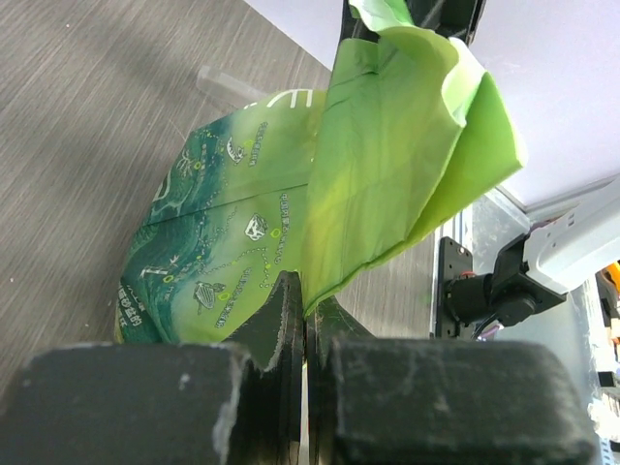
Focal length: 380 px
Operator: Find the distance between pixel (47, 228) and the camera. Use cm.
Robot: It's about 28.4 centimeters away.
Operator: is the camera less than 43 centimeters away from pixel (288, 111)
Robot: yes
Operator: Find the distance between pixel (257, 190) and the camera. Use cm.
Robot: 20.3 centimeters, roughly.
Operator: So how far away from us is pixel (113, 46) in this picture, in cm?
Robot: It's about 36.2 centimeters away.
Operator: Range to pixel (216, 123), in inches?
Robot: Roughly 9.6 inches.
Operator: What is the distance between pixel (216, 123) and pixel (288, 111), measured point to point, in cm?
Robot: It comes to 5.7 centimeters.
